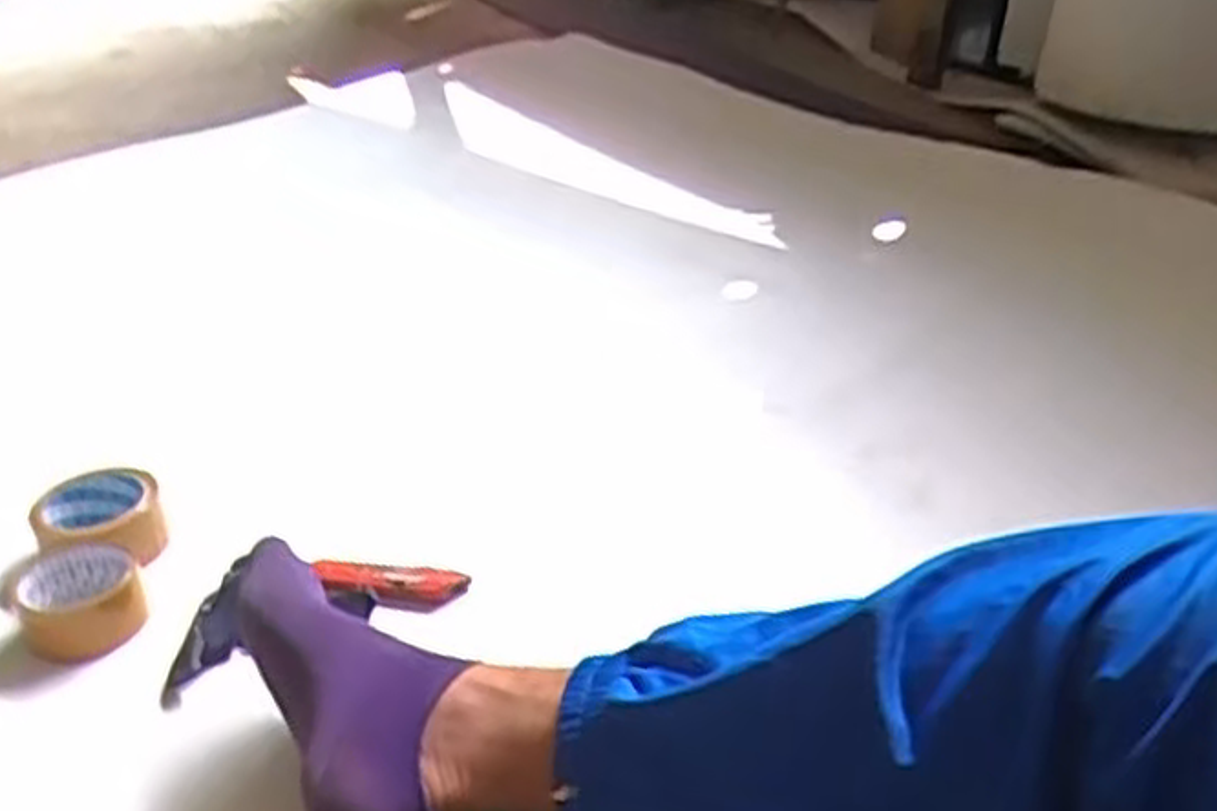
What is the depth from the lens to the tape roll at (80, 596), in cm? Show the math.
Edges: (12, 604), (148, 604)
Physical size parallel to the image plane ≈ 9.9 cm
Size in the image = 148 − 12 = 136 px
Focal length ≈ 1260 px
Depth = focal length × physical size ÷ size in the image = 1260 × 9.9 ÷ 136 = 91.7 cm
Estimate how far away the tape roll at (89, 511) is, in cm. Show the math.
Edges: (27, 518), (165, 519)
Physical size parallel to the image plane ≈ 10.8 cm
Size in the image = √((165 − 27)² + (519 − 518)²) = 138 px
Depth = focal length × physical size ÷ size in the image = 1260 × 10.8 ÷ 138 = 98.6 cm
